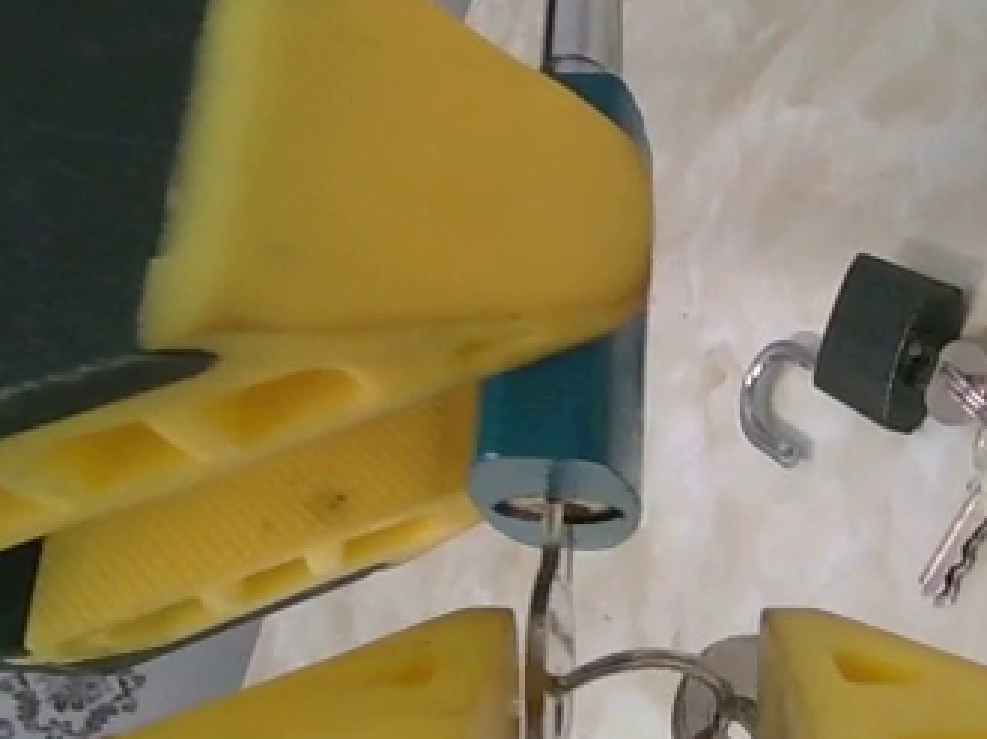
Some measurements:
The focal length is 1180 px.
If this photo were flipped left-to-right, would the small black padlock located at (887, 341) be to the right or left of the silver key located at (550, 609)?
a) left b) right
Answer: a
If this photo were turned upside down, would the small black padlock located at (887, 341) show up to the left or right of the silver key located at (550, 609)?
a) left b) right
Answer: a
Were the two exactly the same model, which would appear bigger in this gripper's view, the silver key located at (550, 609) or the small black padlock located at (887, 341)?
a) the small black padlock b) the silver key
Answer: b
